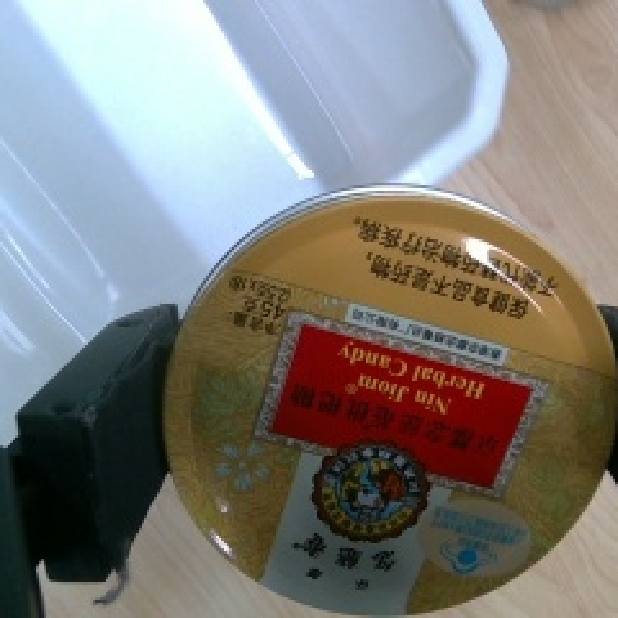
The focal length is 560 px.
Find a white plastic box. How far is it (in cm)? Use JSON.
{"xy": [47, 148], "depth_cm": 23.4}
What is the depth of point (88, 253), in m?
0.240
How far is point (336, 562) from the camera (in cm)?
8.8
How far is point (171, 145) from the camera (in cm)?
24.0
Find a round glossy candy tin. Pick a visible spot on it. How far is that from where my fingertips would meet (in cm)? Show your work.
Where the fingertips would meet: pixel (380, 341), depth ≈ 11.2 cm
Round glossy candy tin: pixel (392, 395), depth ≈ 8.2 cm
Forward = object depth - fingertip depth = 8.2 - 11.2 = -3.0 cm
Right of the fingertips ≈ -0.1 cm
Down from the fingertips ≈ 0.6 cm
Straight-line distance = √(forward² + right² + down²) = √((-3.0)² + (-0.1)² + 0.6²) = 3.1 cm
